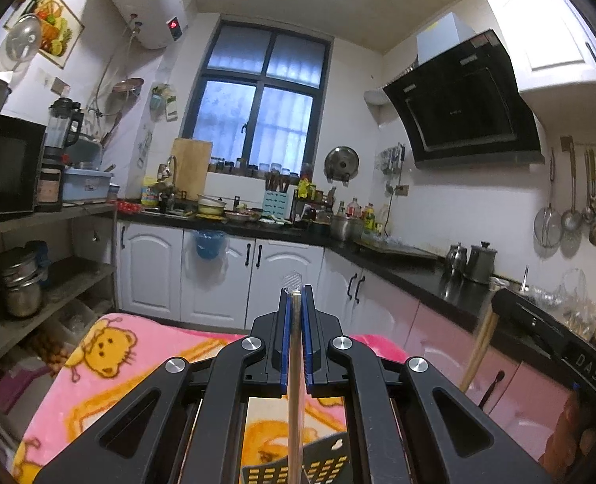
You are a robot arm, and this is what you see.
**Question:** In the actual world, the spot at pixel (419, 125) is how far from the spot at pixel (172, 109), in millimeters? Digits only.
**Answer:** 1773

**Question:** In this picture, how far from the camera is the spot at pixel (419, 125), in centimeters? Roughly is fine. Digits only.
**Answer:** 119

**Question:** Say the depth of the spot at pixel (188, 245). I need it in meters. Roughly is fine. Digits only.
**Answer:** 1.24

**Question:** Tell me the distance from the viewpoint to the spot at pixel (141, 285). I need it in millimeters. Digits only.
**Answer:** 1210

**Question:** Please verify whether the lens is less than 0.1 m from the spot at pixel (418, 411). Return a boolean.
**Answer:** true

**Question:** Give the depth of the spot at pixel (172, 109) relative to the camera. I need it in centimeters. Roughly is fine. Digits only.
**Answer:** 152

